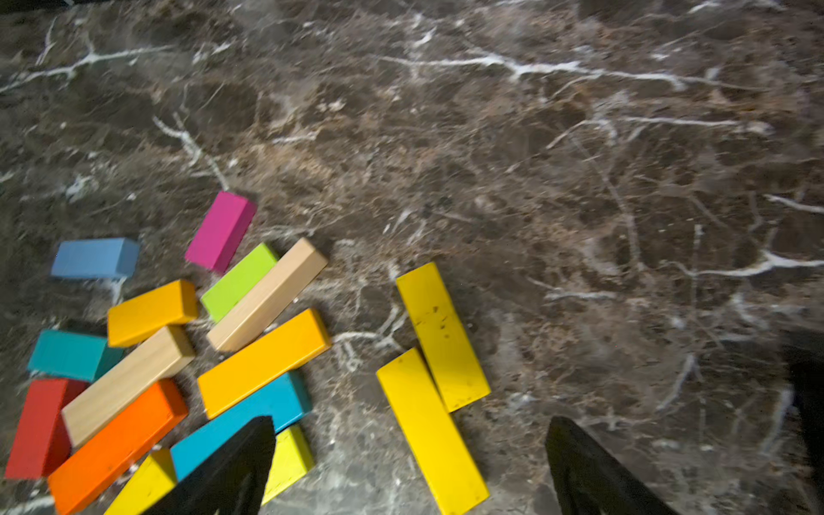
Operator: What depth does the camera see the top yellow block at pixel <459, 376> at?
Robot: 7.4 inches
